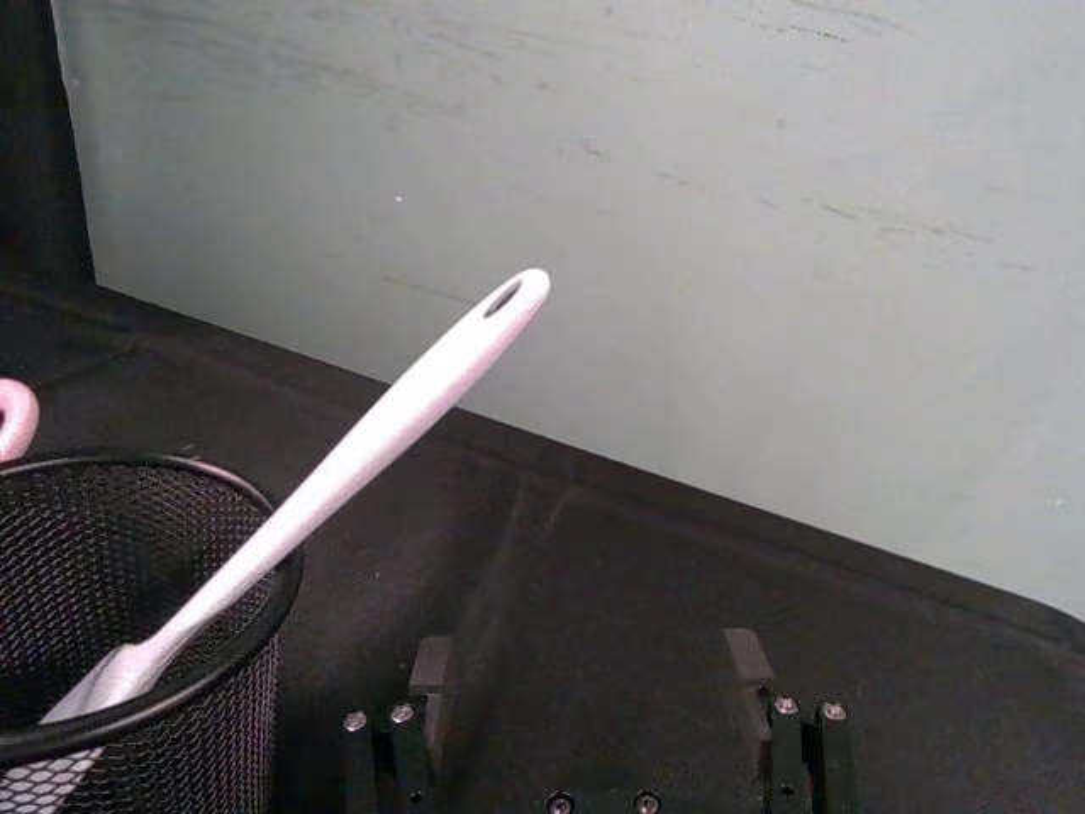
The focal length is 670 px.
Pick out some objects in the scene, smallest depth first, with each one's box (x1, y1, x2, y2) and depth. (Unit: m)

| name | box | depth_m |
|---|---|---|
| white spatula | [0, 270, 549, 811] | 0.138 |
| black mesh basket | [0, 454, 302, 814] | 0.182 |

